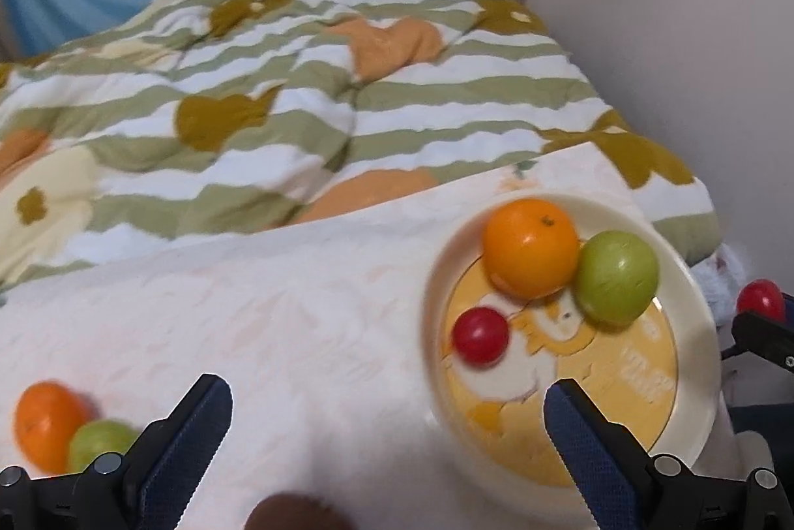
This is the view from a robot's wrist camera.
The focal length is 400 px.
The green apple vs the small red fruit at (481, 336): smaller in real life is the small red fruit.
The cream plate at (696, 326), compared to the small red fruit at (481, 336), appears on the right side in the image.
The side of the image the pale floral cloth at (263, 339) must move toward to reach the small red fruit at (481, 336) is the right.
